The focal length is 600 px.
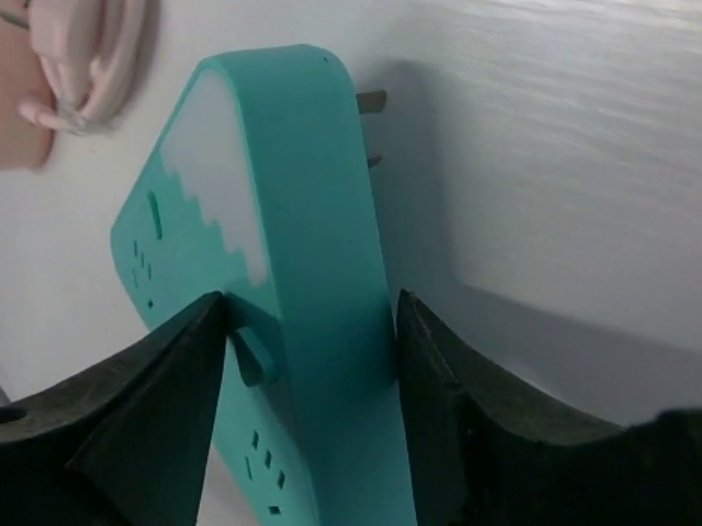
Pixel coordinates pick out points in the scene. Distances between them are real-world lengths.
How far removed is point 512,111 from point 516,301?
0.045 meters

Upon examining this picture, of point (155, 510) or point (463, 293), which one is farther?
point (463, 293)

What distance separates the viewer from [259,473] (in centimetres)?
15.6

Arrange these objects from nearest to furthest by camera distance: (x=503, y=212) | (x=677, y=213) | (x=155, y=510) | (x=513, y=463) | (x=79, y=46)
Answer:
1. (x=513, y=463)
2. (x=155, y=510)
3. (x=677, y=213)
4. (x=503, y=212)
5. (x=79, y=46)

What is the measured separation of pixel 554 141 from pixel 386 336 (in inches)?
2.20

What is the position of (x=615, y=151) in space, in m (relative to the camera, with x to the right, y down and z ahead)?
(0.053, -0.022, 0.120)

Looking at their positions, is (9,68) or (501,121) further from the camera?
(9,68)

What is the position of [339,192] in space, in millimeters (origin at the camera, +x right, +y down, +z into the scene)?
(-2, -15, 125)

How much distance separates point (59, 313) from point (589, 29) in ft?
1.140

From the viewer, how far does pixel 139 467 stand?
0.085 metres

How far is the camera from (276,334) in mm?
125

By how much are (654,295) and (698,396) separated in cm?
2.2

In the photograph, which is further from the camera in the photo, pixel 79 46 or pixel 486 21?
pixel 79 46

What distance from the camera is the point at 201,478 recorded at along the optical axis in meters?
0.126

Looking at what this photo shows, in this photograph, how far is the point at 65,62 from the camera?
215mm

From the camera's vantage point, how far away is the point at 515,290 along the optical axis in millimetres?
144

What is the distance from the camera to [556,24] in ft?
0.397

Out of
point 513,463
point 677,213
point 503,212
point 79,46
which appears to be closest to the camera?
point 513,463

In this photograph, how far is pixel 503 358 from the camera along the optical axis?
0.151 m

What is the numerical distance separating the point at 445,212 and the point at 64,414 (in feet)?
0.337

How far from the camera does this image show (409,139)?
0.153 m

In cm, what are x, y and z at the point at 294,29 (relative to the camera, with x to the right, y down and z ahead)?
(-1.7, -6.9, 17.1)

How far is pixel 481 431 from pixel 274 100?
0.076m
